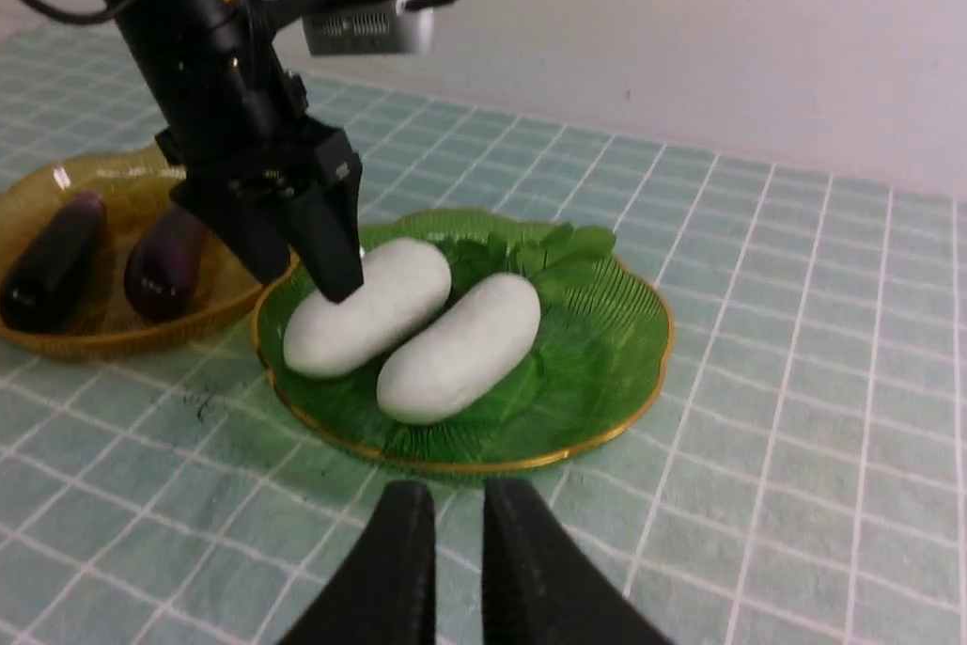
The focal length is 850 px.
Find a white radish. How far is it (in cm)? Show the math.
Position in the image: (438, 373)
Edge pixels: (436, 321), (491, 389)
Size in the image = √((491 − 436)² + (389 − 321)²) = 87 px
Actual size ≈ 5.1 cm
Distance = focal length × actual size ÷ size in the image = 850 × 5.1 ÷ 87 = 49.8 cm
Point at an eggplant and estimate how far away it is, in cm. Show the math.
Position in the image: (46, 279)
Edge pixels: (30, 244), (85, 284)
Size in the image = √((85 − 30)² + (284 − 244)²) = 68 px
Actual size ≈ 4.5 cm
Distance = focal length × actual size ÷ size in the image = 850 × 4.5 ÷ 68 = 56.2 cm
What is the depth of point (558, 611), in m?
0.081
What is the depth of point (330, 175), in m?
0.383
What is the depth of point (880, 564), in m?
0.417
